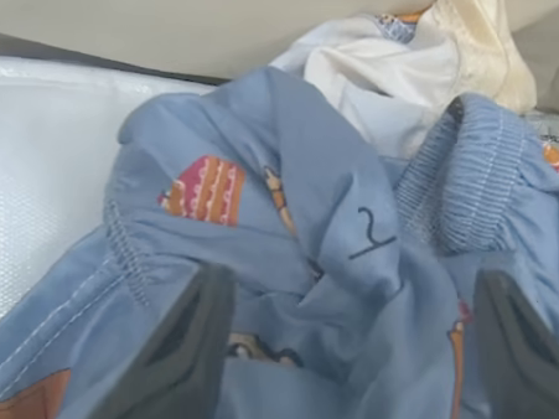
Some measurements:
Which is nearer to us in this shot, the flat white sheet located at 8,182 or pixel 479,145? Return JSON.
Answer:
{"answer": "pixel 479,145"}
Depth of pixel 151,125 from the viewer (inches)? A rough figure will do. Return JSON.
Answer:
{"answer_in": 7}
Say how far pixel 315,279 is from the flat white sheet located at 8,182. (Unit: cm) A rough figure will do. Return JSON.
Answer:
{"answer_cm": 14}
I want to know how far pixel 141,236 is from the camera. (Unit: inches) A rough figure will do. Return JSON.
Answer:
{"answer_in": 7}
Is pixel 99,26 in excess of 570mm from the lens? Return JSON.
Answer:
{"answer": false}
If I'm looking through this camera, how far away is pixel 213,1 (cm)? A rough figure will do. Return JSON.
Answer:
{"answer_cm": 22}
